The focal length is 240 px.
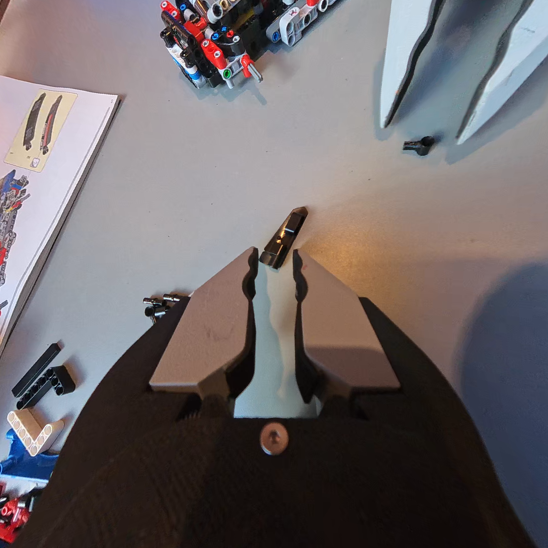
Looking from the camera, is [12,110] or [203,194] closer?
[203,194]

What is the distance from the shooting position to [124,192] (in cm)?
19.9

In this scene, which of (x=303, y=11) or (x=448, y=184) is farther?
(x=303, y=11)

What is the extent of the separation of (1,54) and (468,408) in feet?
1.813

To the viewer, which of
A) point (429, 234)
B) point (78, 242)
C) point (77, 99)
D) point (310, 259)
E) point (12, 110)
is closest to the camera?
point (310, 259)

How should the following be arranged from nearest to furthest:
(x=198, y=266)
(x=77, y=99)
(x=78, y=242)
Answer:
(x=198, y=266), (x=78, y=242), (x=77, y=99)

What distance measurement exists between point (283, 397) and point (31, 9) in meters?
0.504

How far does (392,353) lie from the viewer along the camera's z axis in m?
0.072

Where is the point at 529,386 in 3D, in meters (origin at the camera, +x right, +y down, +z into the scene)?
(0.126, 0.055, 0.116)

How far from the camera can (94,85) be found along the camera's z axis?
23.1 centimetres

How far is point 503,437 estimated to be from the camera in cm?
11.4

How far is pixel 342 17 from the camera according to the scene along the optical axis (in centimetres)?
17.9

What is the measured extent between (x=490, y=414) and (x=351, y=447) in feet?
0.393

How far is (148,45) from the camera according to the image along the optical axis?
22.4cm

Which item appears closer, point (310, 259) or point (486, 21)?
point (310, 259)

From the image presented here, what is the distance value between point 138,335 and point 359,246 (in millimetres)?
164

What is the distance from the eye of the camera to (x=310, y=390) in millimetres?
75

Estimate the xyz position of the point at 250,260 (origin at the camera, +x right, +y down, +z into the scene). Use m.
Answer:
(-0.012, -0.007, 0.119)

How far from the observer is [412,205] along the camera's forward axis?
0.144 metres

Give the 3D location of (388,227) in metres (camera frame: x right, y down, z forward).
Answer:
(0.071, -0.029, 0.145)

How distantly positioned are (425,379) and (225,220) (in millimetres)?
149

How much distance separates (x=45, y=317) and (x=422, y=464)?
10.25 inches

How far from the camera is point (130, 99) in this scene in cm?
21.7
